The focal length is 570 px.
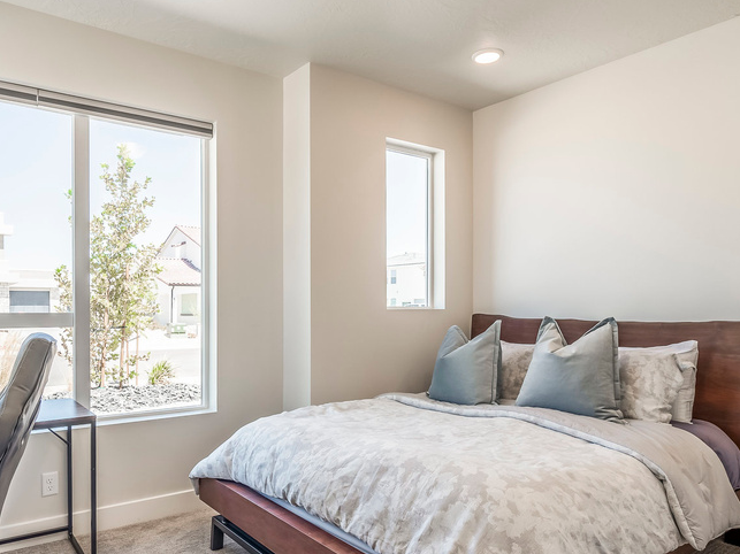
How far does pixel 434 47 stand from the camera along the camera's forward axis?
131 inches

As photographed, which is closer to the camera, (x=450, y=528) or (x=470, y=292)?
(x=450, y=528)

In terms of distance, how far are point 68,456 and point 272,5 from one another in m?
2.46

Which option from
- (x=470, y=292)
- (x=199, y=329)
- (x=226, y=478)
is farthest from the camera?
(x=470, y=292)

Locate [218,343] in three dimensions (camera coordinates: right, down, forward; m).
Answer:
(-0.91, 0.40, 3.29)

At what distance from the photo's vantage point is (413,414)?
2800 millimetres

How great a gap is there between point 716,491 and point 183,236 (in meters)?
2.91

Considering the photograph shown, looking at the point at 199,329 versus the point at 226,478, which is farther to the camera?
the point at 199,329

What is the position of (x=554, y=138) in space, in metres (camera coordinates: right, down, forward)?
(1.19, -0.90, 3.91)

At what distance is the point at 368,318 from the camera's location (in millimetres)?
3649

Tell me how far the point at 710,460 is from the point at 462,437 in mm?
1072

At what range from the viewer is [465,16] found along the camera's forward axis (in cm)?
301

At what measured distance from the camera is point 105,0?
8.90 ft

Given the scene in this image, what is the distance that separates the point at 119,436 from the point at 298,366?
1.10 m

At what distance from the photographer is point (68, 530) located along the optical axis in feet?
8.80

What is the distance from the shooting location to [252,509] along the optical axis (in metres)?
2.31

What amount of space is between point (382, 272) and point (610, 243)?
1.39 metres

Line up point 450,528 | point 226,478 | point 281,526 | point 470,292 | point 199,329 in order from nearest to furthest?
point 450,528
point 281,526
point 226,478
point 199,329
point 470,292

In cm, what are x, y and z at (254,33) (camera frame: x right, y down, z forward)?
(-63, -131, 310)

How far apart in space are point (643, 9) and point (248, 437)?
284 cm

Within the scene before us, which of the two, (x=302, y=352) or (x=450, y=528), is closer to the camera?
(x=450, y=528)

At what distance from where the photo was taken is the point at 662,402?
279 centimetres

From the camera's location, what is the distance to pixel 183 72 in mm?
3270
